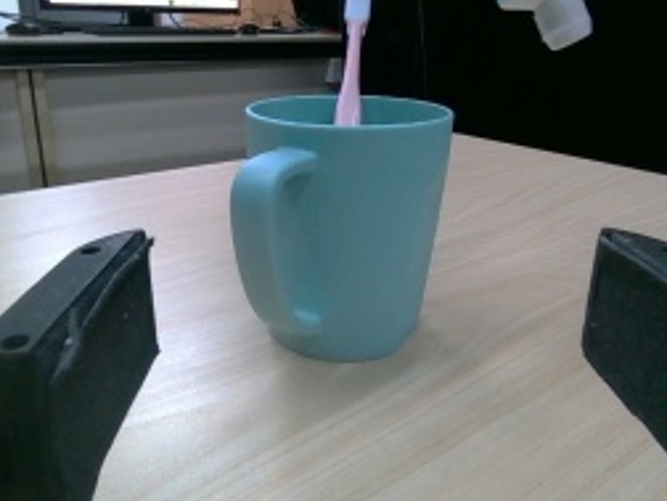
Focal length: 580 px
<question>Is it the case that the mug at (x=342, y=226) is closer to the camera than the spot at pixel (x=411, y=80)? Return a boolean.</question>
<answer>true</answer>
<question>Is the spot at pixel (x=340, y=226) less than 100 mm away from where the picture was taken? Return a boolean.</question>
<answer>false</answer>
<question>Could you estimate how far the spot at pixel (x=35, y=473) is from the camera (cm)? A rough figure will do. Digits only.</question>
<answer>7</answer>
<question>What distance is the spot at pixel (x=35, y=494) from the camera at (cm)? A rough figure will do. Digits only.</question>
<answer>7</answer>
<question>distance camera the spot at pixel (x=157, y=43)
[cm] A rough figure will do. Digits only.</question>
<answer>113</answer>
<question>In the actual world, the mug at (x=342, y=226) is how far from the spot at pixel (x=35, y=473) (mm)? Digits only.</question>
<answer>157</answer>
